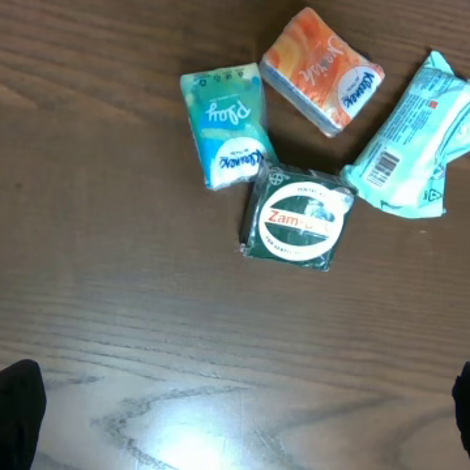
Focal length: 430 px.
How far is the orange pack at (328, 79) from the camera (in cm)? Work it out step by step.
Physical size ≈ 7.2 cm
Edge pixels: (279, 38), (361, 107)
Apparent size = √((361 − 279)² + (107 − 38)²) = 107 px
Depth = focal length × physical size / apparent size = 430 × 7.2 / 107 = 28.9 cm
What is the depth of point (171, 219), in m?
0.303
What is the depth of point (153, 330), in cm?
30.1
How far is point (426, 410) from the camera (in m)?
0.328
